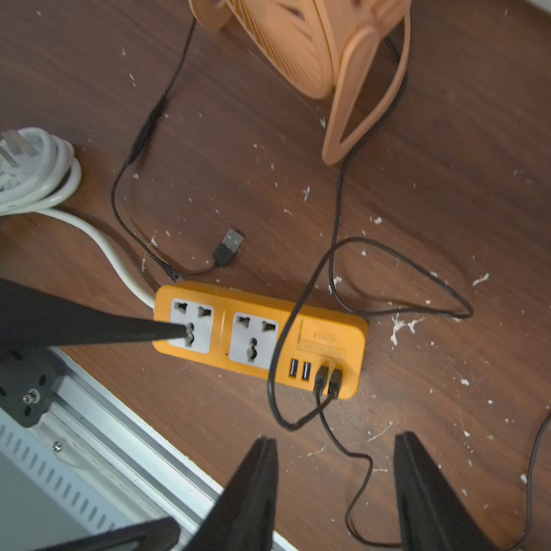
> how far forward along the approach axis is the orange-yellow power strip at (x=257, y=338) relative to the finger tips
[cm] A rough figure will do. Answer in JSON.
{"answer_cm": 12}
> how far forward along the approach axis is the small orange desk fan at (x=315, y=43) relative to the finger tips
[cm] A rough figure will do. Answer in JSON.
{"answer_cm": 10}
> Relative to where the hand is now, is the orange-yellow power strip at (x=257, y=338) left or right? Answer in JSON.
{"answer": "left"}
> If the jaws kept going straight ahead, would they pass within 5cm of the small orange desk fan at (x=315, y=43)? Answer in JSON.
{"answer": false}
